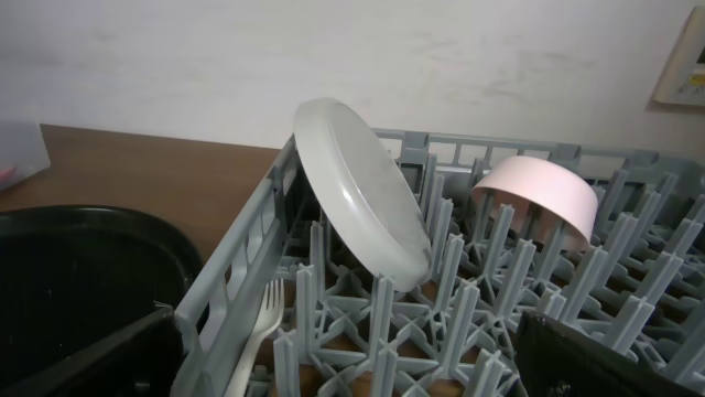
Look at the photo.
**Which is nearer to the fingers' tips: the black tray at (x=96, y=260) or the fork at (x=270, y=314)?**
fork

